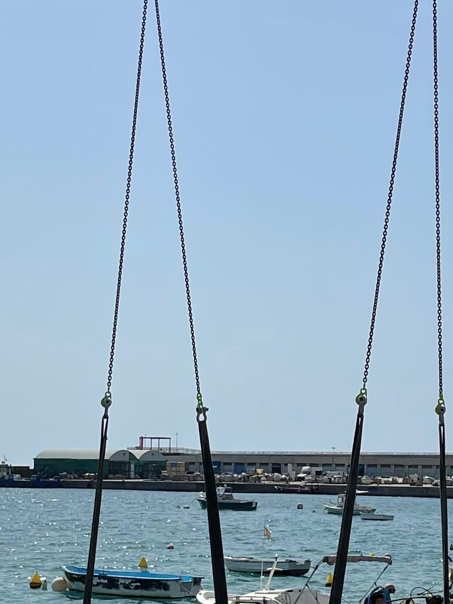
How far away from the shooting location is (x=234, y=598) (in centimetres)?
4429

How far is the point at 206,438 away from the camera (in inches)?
874

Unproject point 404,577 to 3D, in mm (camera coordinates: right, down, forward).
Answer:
(9554, 14811, 62434)

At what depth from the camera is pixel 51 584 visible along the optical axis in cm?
5734

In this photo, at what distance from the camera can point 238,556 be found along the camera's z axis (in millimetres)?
70076

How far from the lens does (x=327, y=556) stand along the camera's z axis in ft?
214

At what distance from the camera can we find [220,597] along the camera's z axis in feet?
74.7

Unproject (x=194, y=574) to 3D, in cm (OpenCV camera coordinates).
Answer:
(-173, 1470, 6317)

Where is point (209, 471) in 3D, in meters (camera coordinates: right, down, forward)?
(-0.31, 3.19, 22.10)

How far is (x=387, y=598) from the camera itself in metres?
26.2

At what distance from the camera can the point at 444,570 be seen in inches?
722

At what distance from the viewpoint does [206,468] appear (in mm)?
21854
